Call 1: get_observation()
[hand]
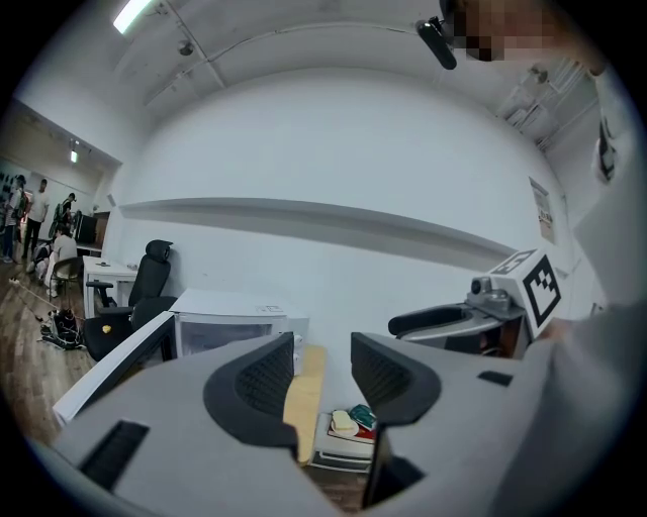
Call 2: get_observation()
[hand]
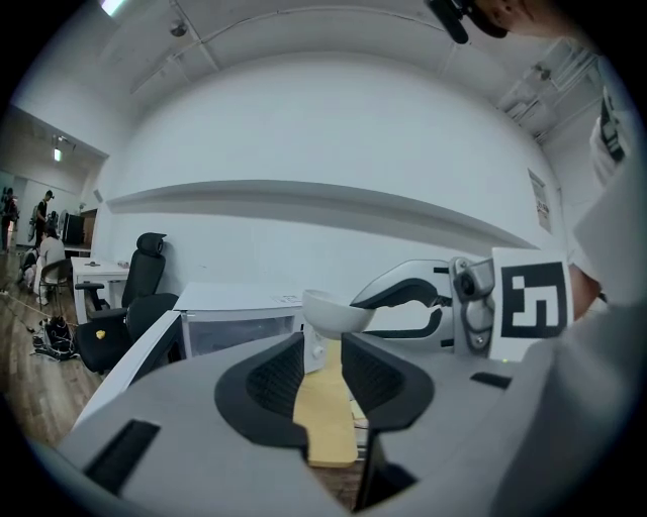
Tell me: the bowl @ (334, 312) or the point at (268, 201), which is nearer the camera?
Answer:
the bowl @ (334, 312)
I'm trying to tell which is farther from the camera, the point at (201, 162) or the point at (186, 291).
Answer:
the point at (201, 162)
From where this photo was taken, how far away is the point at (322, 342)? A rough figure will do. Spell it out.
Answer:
four hundred eighty-two millimetres
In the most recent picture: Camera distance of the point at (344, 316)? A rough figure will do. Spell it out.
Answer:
one hundred fifty-eight millimetres
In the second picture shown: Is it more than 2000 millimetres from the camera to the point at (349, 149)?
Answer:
no
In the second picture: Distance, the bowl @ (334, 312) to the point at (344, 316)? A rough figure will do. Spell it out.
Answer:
twelve millimetres
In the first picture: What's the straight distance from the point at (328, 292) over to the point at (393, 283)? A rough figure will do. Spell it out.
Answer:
three hundred eighty millimetres
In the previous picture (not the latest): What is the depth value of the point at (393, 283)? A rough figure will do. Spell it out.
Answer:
eight hundred nineteen millimetres
